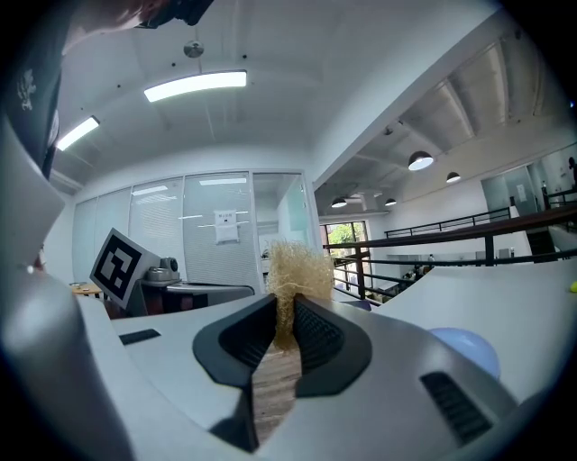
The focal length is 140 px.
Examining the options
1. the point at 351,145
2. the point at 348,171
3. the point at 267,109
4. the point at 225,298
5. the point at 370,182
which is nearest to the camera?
the point at 225,298

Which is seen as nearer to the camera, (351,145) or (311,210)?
(351,145)

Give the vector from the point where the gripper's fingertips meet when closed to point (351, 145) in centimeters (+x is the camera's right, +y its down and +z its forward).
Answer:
(79.4, -109.8, 137.1)

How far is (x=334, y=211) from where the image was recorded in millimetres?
5497

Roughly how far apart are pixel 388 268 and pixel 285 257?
27.757 feet

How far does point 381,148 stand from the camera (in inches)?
136.55

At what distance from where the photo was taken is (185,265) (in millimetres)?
1752

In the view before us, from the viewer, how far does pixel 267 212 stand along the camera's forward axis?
2305 millimetres

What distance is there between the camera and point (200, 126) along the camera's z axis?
207.5 cm

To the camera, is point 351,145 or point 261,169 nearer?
point 351,145

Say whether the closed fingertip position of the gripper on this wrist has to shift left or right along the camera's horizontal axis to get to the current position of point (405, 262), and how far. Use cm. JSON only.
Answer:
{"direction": "right", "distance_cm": 110.5}

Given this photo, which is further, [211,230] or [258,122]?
[258,122]

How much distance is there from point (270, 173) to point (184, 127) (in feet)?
6.946

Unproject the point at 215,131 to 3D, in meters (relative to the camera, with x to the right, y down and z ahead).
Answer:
(-1.416, -1.879, 2.146)

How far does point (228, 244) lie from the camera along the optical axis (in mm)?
1978

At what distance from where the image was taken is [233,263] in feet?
6.430

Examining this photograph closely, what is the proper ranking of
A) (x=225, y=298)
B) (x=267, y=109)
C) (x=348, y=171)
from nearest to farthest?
(x=225, y=298)
(x=267, y=109)
(x=348, y=171)

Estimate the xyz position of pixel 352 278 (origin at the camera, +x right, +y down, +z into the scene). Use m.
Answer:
(2.919, 2.300, 5.660)

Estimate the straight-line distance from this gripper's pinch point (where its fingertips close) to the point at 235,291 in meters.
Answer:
0.076

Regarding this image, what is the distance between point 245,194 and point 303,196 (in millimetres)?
1039

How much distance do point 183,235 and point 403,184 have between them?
26.217 feet

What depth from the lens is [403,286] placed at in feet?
18.522

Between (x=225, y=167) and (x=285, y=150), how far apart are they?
1.157 meters

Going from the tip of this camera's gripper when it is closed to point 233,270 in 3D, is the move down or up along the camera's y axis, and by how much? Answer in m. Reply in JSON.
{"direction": "down", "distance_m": 0.594}

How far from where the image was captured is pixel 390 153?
3.686 metres

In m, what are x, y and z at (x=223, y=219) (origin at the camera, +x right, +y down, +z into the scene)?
(-1.021, -0.140, 2.004)

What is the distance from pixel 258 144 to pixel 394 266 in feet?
28.076
